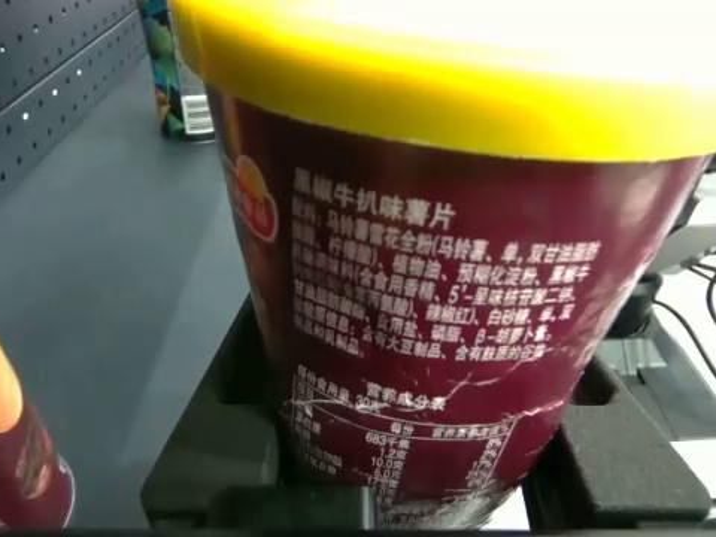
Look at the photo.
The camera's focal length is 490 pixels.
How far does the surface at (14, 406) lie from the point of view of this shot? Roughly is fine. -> Looks like 16 cm.
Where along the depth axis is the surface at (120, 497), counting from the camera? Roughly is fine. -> About 21 cm from the camera.
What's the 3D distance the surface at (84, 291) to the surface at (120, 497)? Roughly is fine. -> About 15 cm.
